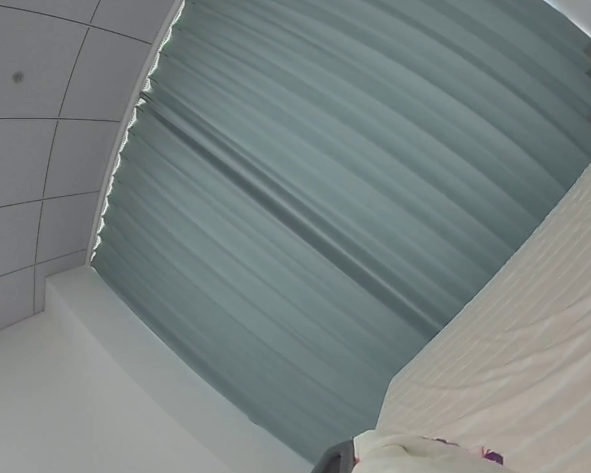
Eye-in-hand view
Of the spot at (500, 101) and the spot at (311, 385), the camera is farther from the spot at (311, 385).
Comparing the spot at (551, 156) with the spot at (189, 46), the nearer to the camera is the spot at (551, 156).
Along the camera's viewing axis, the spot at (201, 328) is 2.44m out.
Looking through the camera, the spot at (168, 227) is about 2.40m away.
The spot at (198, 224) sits 2.27m from the camera.
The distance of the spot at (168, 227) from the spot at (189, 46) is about 1.25m.
